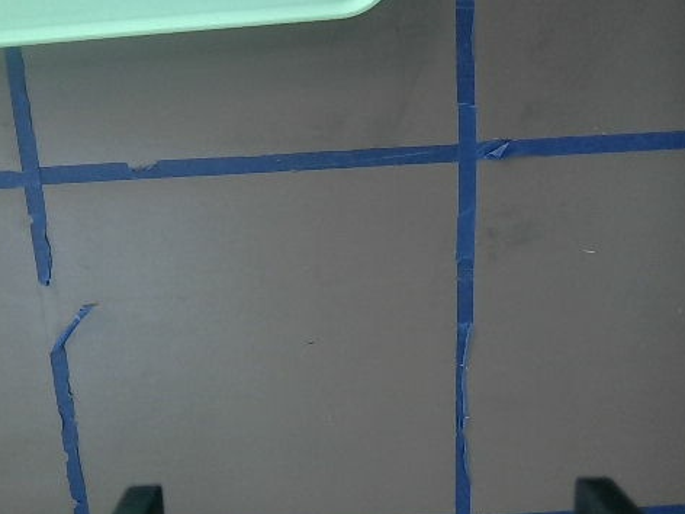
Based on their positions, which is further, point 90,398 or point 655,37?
point 90,398

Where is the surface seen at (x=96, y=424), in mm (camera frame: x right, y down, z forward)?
(-151, 103, 407)

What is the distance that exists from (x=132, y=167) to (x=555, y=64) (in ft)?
0.777

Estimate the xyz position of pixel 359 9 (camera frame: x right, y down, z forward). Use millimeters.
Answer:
(8, -125, 340)

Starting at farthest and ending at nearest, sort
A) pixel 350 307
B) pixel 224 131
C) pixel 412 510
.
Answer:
pixel 412 510, pixel 350 307, pixel 224 131

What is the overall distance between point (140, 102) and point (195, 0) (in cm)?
6.1

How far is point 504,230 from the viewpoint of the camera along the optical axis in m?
0.390

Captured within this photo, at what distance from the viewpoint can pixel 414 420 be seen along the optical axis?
1.370ft

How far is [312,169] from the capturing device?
37.5cm

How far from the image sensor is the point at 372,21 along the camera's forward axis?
0.357m

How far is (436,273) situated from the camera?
1.294 feet

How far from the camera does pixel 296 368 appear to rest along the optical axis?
40.5cm

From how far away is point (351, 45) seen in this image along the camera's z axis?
359 mm

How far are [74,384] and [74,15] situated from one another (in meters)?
0.211

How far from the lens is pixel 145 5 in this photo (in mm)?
346

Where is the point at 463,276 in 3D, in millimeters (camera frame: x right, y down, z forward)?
(70, 11, 396)

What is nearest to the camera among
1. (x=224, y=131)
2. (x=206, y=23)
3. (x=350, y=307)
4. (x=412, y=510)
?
(x=206, y=23)

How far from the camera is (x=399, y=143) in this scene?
37.4 centimetres

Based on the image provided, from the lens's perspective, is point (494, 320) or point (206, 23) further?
point (494, 320)

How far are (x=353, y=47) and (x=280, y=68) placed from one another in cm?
4.0

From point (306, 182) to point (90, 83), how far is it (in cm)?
12.8

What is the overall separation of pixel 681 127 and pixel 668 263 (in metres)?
0.078

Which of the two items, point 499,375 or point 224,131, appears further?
point 499,375
